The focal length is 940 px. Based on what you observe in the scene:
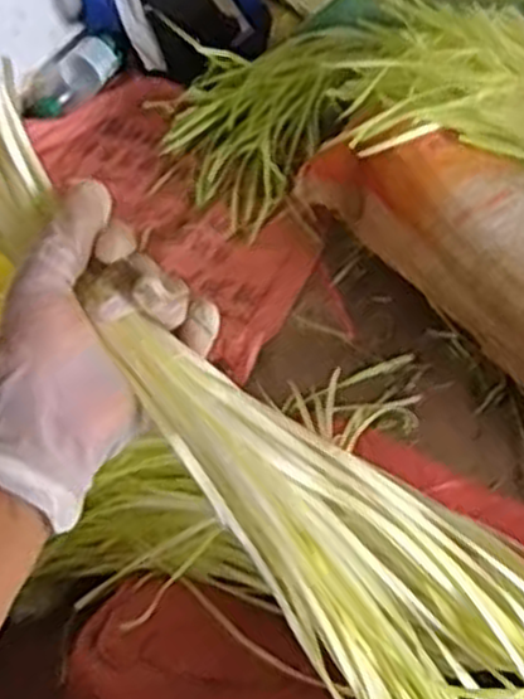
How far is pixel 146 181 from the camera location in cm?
132.9

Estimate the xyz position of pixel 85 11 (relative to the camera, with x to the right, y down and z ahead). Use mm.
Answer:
(-241, -467, 1429)

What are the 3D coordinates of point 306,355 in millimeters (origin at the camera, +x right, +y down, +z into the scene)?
(54, 10, 1093)

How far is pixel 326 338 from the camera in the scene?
1.112 meters

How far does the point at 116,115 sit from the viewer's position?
1.406 metres

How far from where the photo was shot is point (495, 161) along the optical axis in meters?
1.049

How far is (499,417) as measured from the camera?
100.6 cm

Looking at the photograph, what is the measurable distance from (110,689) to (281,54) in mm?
903

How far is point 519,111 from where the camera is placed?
101.4cm

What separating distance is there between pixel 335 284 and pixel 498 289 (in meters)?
0.257

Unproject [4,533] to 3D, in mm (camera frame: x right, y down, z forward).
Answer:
(-112, 82, 423)

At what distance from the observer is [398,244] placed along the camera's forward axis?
114.0 cm

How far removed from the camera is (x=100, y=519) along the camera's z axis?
841 mm

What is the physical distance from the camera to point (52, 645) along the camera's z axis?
85.8 cm
